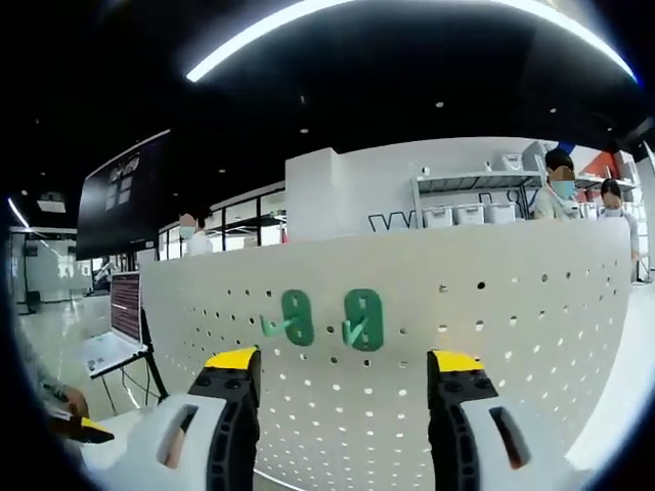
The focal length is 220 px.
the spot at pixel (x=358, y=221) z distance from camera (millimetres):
2682
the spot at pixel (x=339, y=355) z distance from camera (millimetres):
145
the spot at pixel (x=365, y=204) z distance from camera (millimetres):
2649
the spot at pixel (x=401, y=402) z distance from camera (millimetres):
129
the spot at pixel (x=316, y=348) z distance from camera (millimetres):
152
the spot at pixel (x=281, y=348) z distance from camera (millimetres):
163
